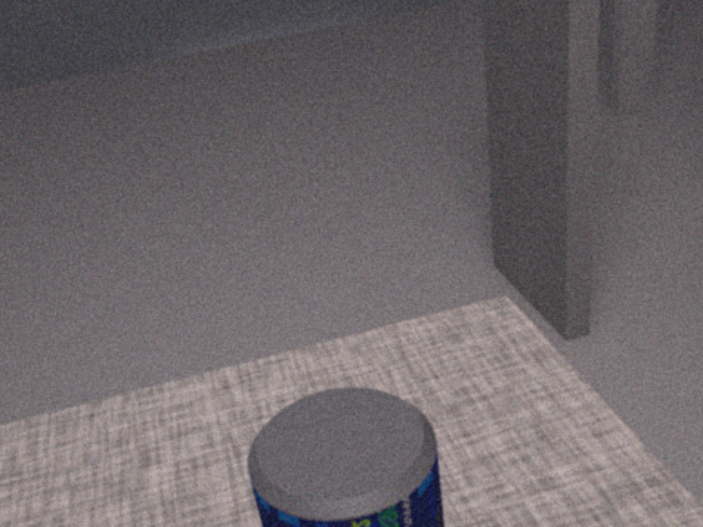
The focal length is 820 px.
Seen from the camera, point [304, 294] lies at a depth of 2.07 m.
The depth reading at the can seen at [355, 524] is 0.25 m.
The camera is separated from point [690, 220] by 2.15 m.
